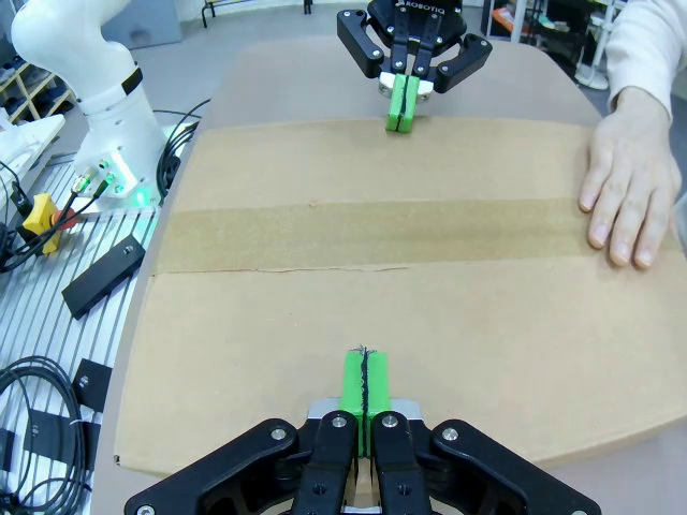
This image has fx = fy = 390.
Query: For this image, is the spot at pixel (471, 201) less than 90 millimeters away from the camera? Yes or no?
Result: no
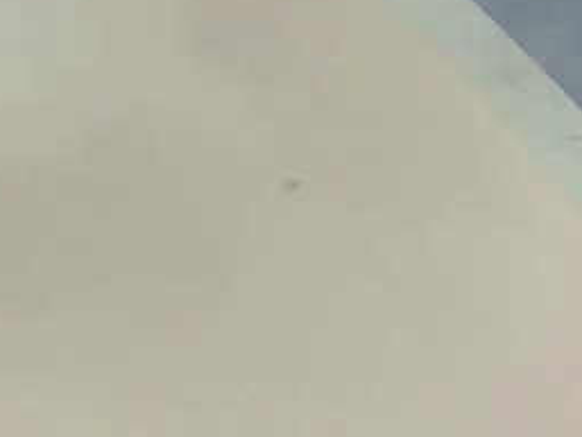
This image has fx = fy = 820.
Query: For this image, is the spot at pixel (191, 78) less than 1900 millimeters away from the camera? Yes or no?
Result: yes
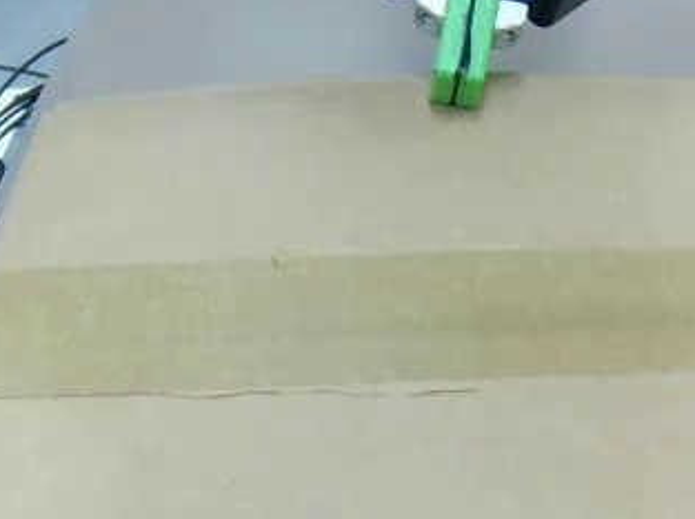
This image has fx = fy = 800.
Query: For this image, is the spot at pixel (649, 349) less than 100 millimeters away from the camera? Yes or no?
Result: no
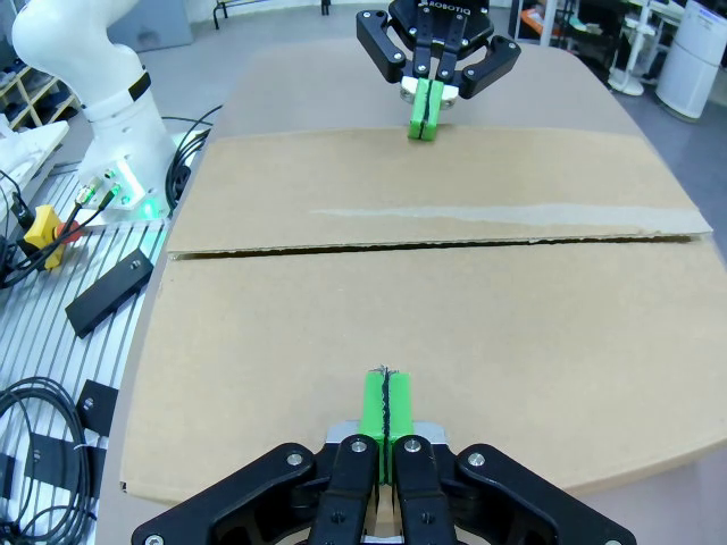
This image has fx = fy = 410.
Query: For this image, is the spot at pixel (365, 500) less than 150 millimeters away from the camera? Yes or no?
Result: yes
